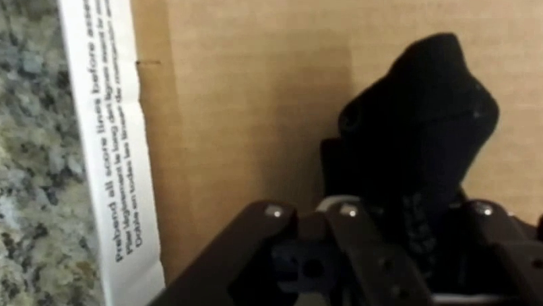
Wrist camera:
Camera-to-bunched sock at pixel [420, 122] range? Round it.
0.12 metres
I wonder if point [422, 292] is further away from the camera than point [93, 278].
no
Is point [516, 183] nearer than 0.097 metres to the camera or not?
no
Point [418, 112] closer than 0.08 metres to the lens?
no
Please determine how far apart the bunched sock at pixel [420, 122] and point [93, 278] are. Round it.
0.15 metres
What's the z-distance of point [373, 53] from the camera? Round it.
0.18 metres
Depth reading at point [77, 32]? Round it.
0.17 metres
